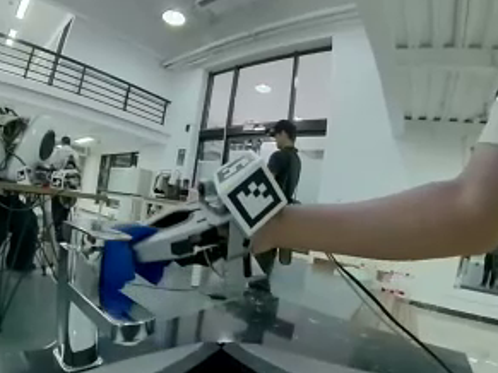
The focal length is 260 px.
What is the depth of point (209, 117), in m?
6.434
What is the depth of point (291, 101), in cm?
511.0
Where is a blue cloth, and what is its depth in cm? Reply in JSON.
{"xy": [120, 269], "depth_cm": 29.9}
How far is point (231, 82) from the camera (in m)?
6.049
